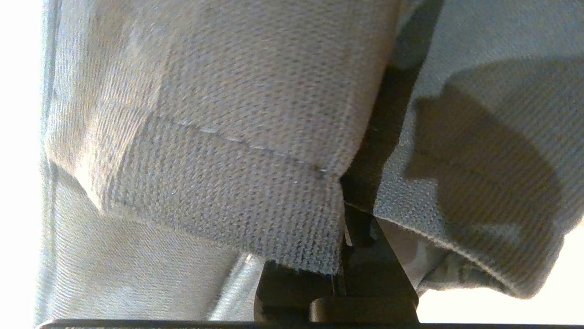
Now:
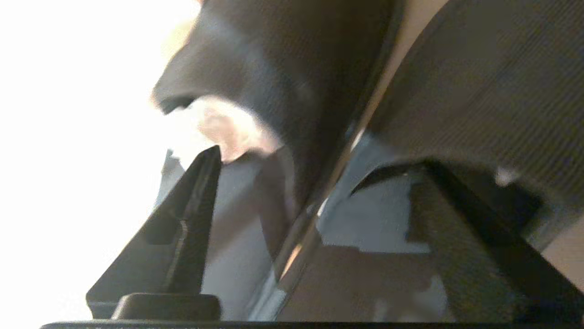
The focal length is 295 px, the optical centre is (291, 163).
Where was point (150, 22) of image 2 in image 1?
out of view
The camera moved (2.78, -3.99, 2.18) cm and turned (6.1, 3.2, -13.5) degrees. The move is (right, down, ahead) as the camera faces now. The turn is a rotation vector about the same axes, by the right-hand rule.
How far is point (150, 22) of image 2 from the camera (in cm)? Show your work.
Same point in image 1: out of view, so can't triangulate
Depth ≈ 18.1 cm
